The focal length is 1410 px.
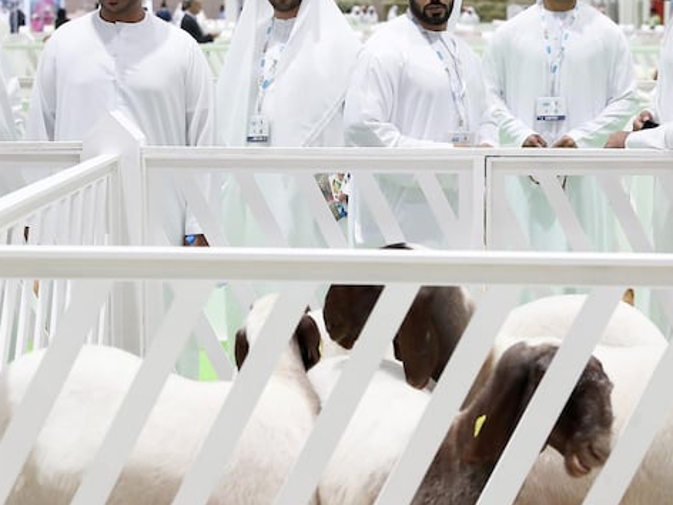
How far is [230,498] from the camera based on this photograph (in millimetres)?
2082

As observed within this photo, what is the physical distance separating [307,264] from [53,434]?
2.06 feet

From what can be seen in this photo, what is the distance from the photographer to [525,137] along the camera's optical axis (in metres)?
4.45

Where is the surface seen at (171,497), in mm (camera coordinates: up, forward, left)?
(-363, 2088, 244)

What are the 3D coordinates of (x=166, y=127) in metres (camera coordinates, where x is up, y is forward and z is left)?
(0.39, 4.41, 0.53)

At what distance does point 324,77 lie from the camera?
14.9 feet

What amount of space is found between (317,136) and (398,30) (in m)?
0.43

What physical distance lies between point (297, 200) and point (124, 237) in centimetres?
136

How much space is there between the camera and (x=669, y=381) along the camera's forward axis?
1728 mm

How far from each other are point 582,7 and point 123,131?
2212 millimetres

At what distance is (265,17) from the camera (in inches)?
183

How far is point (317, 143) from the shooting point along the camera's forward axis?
181 inches

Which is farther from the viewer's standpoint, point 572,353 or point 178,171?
point 178,171

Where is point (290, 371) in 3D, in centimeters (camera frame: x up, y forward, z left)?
(-19, 225, 7)

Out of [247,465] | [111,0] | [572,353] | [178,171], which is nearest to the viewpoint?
[572,353]

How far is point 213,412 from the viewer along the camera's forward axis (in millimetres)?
2152

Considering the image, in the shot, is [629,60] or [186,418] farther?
[629,60]

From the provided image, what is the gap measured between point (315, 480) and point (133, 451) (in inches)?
16.3

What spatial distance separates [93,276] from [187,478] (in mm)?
283

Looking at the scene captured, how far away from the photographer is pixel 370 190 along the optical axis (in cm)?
335

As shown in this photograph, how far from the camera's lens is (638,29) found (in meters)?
19.2

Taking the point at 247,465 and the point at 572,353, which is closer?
the point at 572,353

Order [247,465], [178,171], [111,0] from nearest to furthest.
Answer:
1. [247,465]
2. [178,171]
3. [111,0]
